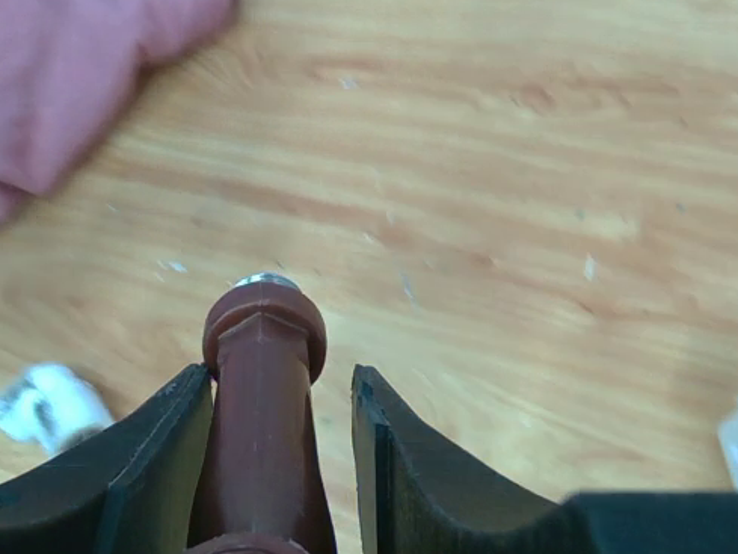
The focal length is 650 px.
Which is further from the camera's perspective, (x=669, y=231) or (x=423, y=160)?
(x=423, y=160)

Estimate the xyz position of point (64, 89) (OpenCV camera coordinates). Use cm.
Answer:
(-19.7, -12.1, 40.5)

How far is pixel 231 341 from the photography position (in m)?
0.133

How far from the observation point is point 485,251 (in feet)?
1.129

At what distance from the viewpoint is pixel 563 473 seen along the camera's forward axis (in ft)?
0.982

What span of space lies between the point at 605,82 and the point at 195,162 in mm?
242

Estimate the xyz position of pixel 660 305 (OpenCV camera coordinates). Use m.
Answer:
(0.136, 0.014, 0.317)

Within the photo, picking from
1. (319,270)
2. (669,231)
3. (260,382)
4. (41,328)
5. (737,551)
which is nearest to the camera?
(737,551)

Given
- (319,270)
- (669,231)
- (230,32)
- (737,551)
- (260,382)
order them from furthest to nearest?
1. (230,32)
2. (319,270)
3. (669,231)
4. (260,382)
5. (737,551)

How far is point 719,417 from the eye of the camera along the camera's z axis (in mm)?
295

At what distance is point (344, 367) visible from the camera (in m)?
0.337

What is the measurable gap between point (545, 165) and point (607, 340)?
99 millimetres

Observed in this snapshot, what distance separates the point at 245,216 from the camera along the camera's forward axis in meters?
0.382

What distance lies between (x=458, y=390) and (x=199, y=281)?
16.0cm

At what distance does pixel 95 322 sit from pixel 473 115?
252 millimetres

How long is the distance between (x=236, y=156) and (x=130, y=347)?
13.3 centimetres

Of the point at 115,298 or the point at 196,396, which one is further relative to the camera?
the point at 115,298

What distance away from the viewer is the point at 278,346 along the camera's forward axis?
130 millimetres

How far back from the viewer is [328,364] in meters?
0.339

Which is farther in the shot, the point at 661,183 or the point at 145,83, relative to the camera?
the point at 145,83

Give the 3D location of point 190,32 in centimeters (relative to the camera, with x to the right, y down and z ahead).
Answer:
(-11.7, -15.9, 41.7)

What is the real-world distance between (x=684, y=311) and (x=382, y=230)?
5.99 inches

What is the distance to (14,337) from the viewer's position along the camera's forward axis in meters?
0.386
